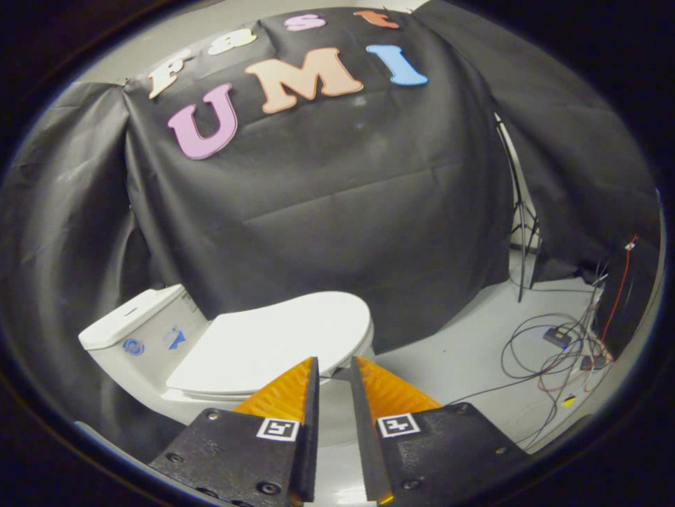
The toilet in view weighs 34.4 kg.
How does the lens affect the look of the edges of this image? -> The fisheye lens curves the view and leaves the corners black.
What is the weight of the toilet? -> 34.4 kg
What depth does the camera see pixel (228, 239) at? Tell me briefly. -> It's about 65.7 centimetres away.
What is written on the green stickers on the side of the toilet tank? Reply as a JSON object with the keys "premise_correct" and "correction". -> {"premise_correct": false, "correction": "The stickers on the toilet tank are blue, not green, and their writing is too small to read."}
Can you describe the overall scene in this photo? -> A wide-angle view looks past two gripper jaws toward a white toilet with its lid closed, standing in front of a black cloth backdrop. Colourful letters are attached to the cloth, and a tangle of cables lies on the pale floor to the right.
